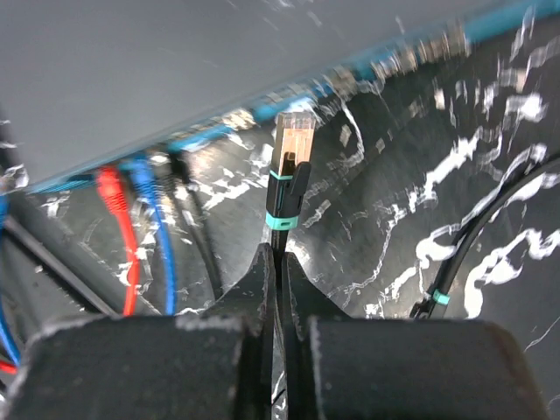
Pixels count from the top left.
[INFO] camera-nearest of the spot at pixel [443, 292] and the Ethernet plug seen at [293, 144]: Ethernet plug seen at [293, 144]
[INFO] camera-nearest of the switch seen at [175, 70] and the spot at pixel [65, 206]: switch seen at [175, 70]
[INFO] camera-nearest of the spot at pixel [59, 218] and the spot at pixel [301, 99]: spot at pixel [301, 99]
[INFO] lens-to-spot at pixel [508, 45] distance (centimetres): 21.3
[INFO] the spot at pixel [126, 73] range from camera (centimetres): 20.7
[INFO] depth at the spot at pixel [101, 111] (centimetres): 21.3
